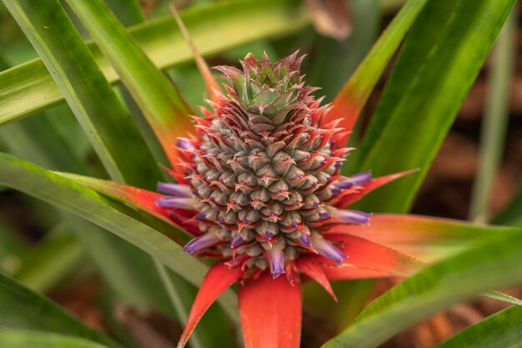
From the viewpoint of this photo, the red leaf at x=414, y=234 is 15.1 inches away.
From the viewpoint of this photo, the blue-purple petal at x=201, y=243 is 14.7 inches away.
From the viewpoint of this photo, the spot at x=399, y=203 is 17.3 inches away.
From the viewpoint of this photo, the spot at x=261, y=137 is 14.3 inches away.
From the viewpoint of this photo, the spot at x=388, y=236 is 15.3 inches away.
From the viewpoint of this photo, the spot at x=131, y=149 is 15.8 inches away.
